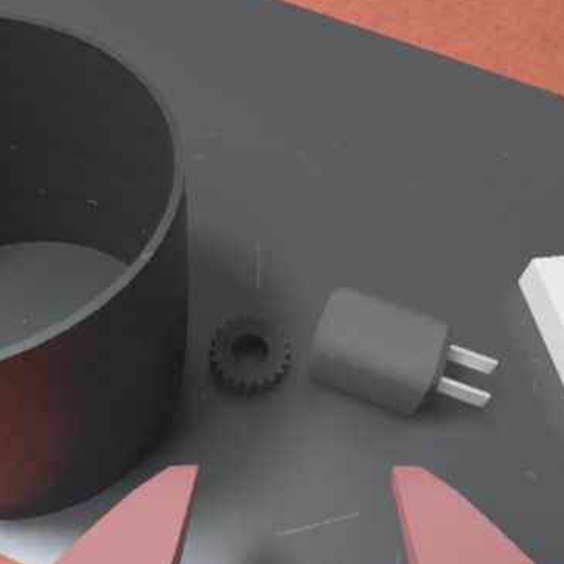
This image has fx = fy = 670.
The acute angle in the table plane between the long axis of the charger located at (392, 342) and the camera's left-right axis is 21°.
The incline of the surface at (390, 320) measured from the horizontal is 1°.
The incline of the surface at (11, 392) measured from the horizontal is 90°.
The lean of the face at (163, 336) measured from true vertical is 1°.
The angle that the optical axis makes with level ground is 54°.
